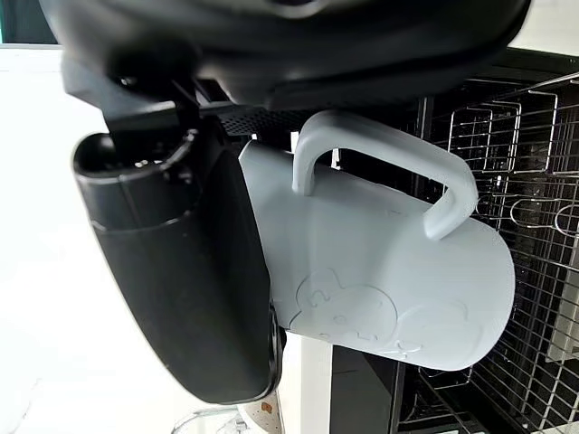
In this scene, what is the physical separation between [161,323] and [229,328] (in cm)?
1.6

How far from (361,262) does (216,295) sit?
54mm

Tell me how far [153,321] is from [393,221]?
0.080m

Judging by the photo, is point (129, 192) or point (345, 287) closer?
point (129, 192)

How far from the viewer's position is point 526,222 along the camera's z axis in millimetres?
399

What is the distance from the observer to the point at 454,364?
0.107m

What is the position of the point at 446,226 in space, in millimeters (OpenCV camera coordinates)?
(55, 0, 95)

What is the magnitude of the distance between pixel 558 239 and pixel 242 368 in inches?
19.07

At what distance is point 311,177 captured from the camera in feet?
0.295

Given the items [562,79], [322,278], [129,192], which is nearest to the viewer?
[129,192]

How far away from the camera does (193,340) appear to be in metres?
0.067

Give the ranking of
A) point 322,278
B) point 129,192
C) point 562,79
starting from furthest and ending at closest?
point 562,79, point 322,278, point 129,192

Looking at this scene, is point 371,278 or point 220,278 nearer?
point 220,278

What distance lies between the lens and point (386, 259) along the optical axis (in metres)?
0.097

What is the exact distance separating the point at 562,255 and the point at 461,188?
42.9 centimetres

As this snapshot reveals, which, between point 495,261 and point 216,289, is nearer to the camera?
point 216,289

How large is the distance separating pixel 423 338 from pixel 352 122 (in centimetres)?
8.3

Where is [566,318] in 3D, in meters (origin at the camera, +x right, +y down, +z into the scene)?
(0.381, 0.128, 0.369)

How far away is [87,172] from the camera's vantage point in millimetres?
49

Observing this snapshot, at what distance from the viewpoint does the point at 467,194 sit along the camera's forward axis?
88 millimetres

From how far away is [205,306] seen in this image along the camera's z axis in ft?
0.208

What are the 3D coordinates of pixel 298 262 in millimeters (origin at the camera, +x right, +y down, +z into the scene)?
(3, 13, 96)

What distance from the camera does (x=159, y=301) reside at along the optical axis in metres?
0.061
